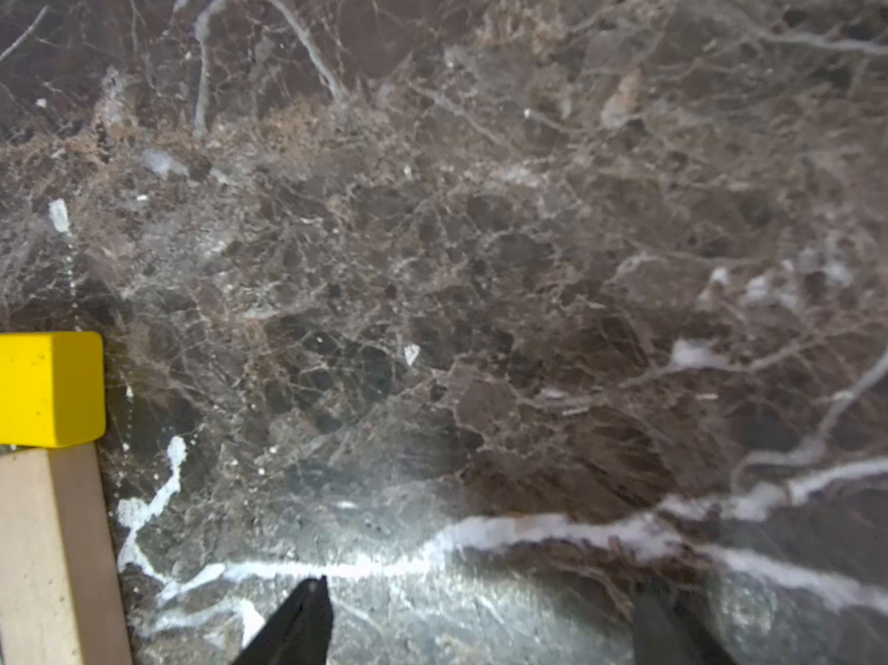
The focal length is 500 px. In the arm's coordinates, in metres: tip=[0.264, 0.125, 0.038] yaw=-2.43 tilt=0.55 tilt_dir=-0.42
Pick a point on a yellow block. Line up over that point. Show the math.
Yellow block: pixel (4, 386)
Where the gripper would land: (509, 549)
Offset right in the picture ≈ -0.142 m
Offset up in the picture ≈ 0.035 m
Picture right, in the arm's axes = (cos(yaw), sin(yaw)) = (cos(-2.43), sin(-2.43)) = (-0.757, -0.653)
Picture up, in the arm's axes = (-sin(yaw), cos(yaw)) = (0.653, -0.757)
Move = offset right × picture right + offset up × picture up = -0.142 × (-0.757, -0.653) + 0.035 × (0.653, -0.757) = (0.130, 0.066) m
Target = tip + move = (0.264, 0.125) + (0.130, 0.066) = (0.394, 0.191) m
Distance to move = √(0.130² + 0.066²) = 0.146 m
Lined up before moving (within 0.02 m)? 0.146 ≥ 0.02, so no
